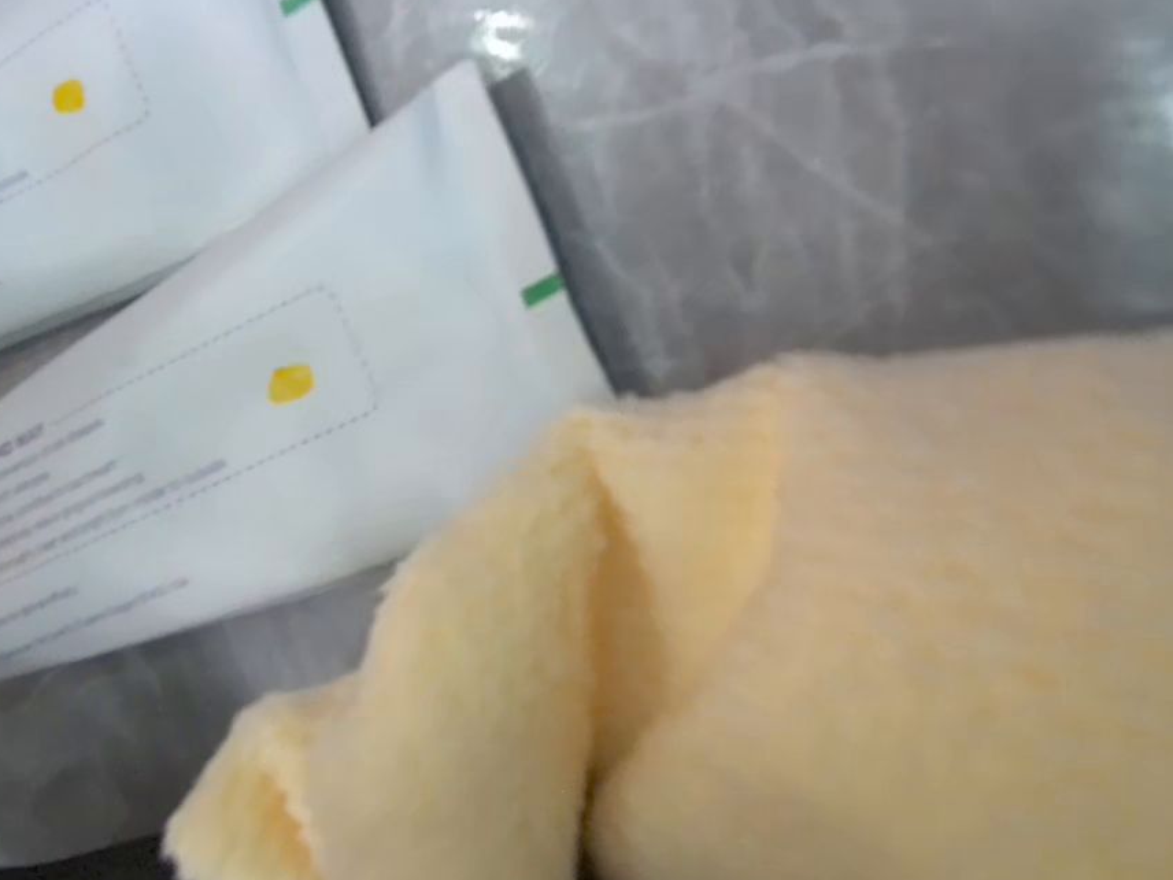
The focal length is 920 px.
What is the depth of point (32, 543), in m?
0.12
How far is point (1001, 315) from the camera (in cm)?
8.6
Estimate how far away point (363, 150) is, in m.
0.11
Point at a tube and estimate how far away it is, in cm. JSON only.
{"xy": [326, 380], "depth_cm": 11.4}
